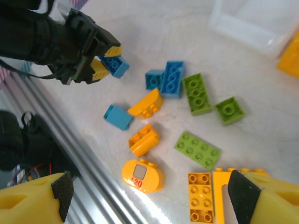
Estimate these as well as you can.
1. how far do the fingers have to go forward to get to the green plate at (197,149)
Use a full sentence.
Along where the gripper points, the separation between its tips and the green plate at (197,149) is 6.1 inches.
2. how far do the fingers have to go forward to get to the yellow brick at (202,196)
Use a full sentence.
Along where the gripper points, the separation between its tips and the yellow brick at (202,196) is 4.0 inches.
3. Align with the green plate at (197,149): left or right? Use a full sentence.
Relative to the gripper, the green plate at (197,149) is on the right.
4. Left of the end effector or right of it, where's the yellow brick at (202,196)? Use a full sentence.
Measured against the claw, the yellow brick at (202,196) lies right.
